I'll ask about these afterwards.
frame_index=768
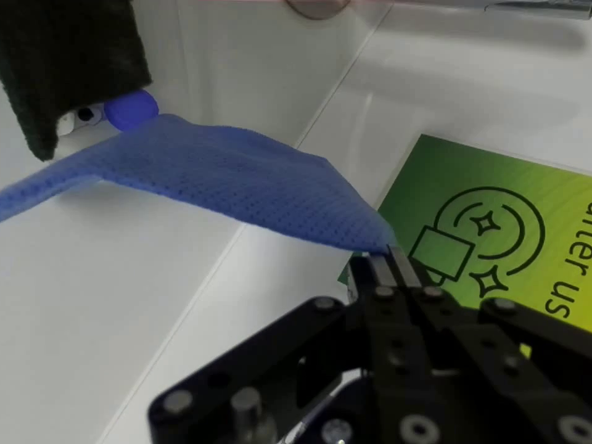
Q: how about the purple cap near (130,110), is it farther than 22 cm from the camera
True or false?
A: True.
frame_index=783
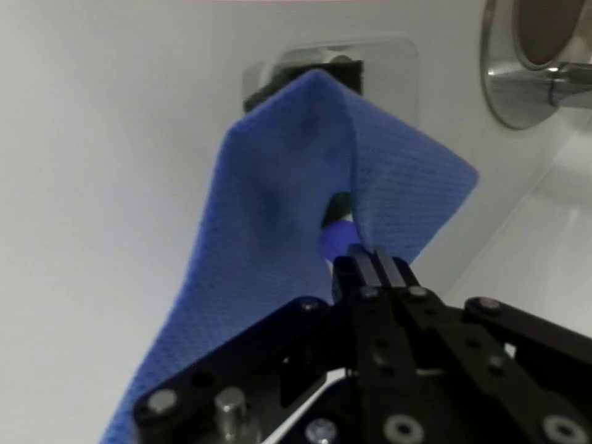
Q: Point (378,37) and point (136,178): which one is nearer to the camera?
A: Point (136,178).
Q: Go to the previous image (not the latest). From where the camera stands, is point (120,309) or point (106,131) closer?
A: Point (106,131).
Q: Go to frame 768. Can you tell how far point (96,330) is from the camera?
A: Around 43.5 cm.
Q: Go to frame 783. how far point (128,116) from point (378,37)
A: Around 18.8 cm.
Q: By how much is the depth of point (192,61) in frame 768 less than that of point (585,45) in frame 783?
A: 9.3 cm.
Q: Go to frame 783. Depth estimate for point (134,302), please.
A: Around 28.3 cm.
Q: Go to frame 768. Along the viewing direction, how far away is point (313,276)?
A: Around 49.5 cm.
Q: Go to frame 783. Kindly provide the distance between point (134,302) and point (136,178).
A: Around 8.1 cm.
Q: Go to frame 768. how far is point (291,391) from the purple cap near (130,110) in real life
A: Around 30.2 cm.
